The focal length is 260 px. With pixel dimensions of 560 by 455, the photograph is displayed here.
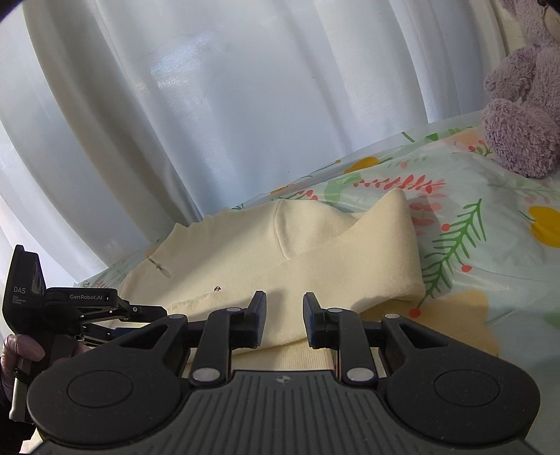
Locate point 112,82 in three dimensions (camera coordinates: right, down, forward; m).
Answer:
(-0.320, -0.291, 0.346)

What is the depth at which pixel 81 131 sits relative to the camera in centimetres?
37.1

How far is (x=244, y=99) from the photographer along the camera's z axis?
1.334 ft

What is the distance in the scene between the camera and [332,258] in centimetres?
24.5

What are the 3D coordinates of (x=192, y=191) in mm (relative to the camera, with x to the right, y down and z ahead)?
(-185, -93, 504)

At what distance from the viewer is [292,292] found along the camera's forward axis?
0.247 meters

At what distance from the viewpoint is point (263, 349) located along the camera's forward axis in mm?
216

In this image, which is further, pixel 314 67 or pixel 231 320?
pixel 314 67

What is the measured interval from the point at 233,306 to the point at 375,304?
0.508 ft

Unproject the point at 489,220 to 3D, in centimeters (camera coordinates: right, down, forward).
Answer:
(18.9, -1.6, 18.5)

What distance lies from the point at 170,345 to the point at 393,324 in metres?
0.073

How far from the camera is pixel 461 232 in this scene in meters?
0.202

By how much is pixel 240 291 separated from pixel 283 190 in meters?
0.257

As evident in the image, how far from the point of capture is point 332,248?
0.253 meters

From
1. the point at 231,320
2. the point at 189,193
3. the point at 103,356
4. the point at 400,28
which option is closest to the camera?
the point at 103,356

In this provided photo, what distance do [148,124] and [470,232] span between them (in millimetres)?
523

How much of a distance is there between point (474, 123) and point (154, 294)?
595mm

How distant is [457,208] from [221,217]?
0.363m

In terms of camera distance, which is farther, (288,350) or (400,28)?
(400,28)

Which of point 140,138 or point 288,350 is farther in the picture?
point 140,138

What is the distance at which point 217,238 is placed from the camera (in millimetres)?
407

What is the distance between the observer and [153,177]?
47.8 centimetres

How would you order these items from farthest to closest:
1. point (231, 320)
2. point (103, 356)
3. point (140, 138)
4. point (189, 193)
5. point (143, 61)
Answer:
point (189, 193) > point (140, 138) > point (143, 61) > point (231, 320) > point (103, 356)
